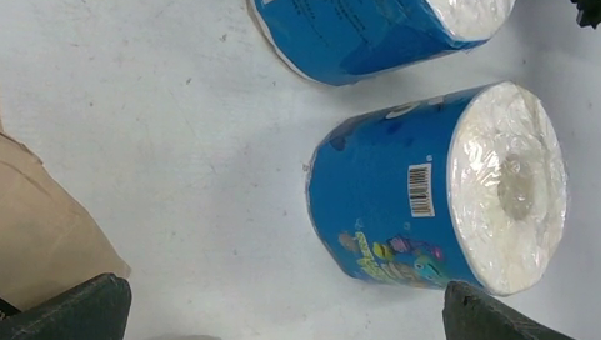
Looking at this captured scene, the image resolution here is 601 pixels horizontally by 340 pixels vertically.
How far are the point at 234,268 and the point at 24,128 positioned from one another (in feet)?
0.397

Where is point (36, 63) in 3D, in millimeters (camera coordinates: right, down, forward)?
(-114, -46, 238)

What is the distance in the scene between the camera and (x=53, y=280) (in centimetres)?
14.6

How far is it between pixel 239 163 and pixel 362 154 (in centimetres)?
6.7

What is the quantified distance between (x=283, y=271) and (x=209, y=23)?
14.1 cm

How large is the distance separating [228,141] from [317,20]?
7.8cm

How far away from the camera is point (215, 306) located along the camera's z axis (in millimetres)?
277

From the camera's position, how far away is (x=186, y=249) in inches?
10.68

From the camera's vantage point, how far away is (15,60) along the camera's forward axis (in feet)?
0.763

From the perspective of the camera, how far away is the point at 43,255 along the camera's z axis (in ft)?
0.468

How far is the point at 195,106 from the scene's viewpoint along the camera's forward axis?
11.18 inches

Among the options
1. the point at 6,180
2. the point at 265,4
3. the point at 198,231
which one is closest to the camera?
the point at 6,180

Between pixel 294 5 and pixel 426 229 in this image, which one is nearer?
pixel 426 229

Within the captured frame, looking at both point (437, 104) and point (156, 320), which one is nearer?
point (156, 320)

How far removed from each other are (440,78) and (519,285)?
196 mm

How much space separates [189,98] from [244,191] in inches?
2.25

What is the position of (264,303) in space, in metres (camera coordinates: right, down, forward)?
(-0.020, 0.074, 0.296)

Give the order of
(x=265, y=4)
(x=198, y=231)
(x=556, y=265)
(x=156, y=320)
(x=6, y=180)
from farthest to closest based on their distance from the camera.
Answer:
(x=556, y=265)
(x=265, y=4)
(x=198, y=231)
(x=156, y=320)
(x=6, y=180)

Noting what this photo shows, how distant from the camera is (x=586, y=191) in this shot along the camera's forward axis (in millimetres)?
559

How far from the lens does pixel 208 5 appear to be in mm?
296

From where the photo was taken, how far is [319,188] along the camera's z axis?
1.037 feet

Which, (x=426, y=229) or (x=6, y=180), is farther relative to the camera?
(x=426, y=229)

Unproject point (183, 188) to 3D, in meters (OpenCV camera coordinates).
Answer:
(-0.059, 0.010, 0.274)
